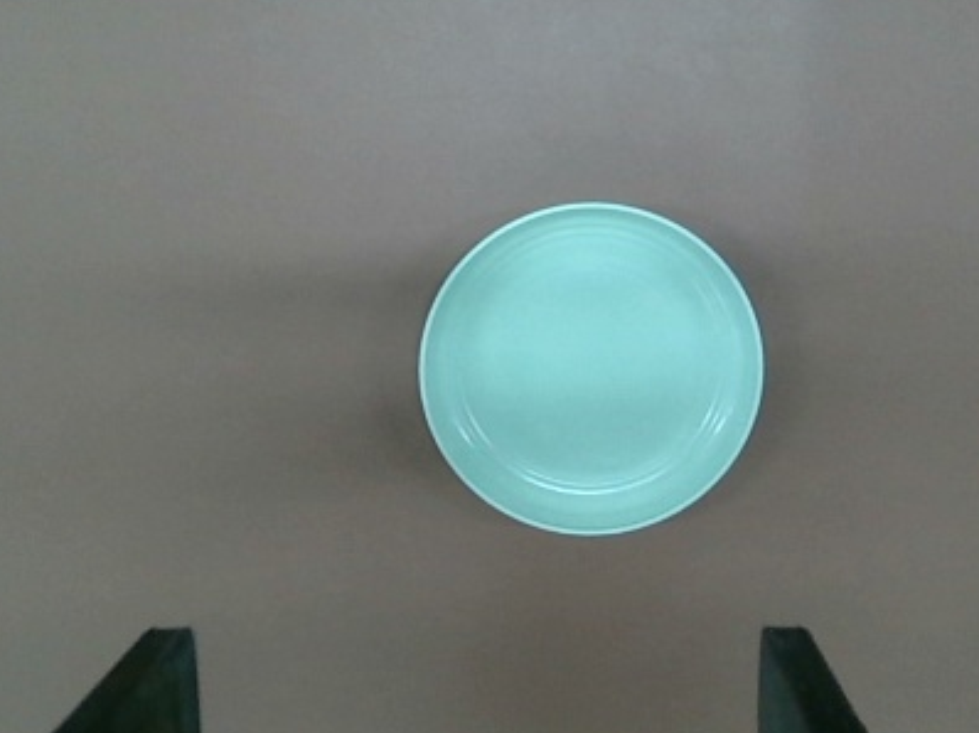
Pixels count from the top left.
Along the line the hand is pointing, how far ahead of the fingertips does the green plate located at [591, 367] lie?

0.404 m

Before grasping the green plate located at [591, 367], does the gripper need to go left?

no

